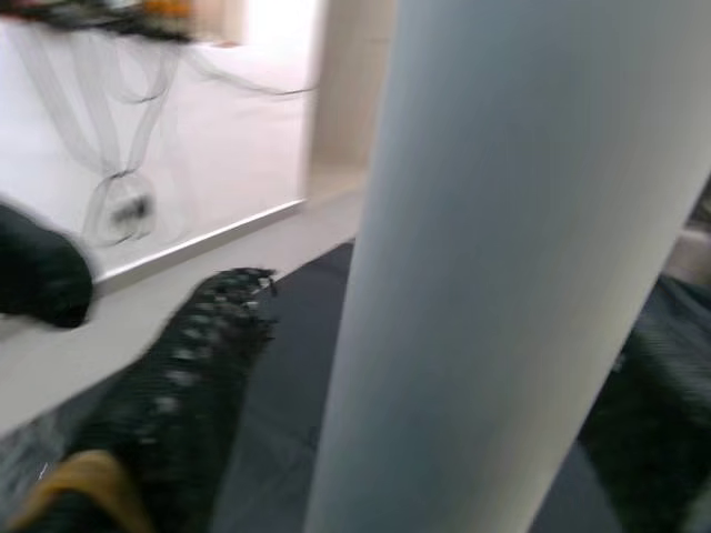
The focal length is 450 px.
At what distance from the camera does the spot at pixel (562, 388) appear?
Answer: 6.3 cm or so.
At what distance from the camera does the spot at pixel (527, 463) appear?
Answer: 6.9 cm or so.
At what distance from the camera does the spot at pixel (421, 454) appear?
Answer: 6.9 cm or so.
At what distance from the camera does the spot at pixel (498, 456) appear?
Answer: 6.7 cm or so.
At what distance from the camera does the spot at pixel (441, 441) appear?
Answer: 6.7 cm or so.
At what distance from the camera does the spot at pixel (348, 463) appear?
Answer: 7.9 cm or so.
